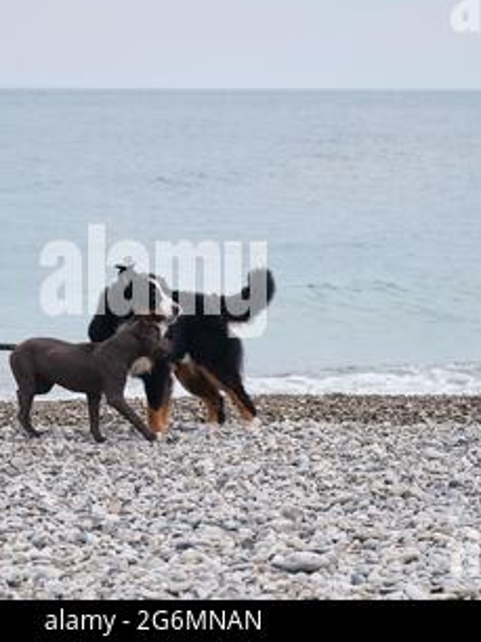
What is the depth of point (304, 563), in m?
5.918
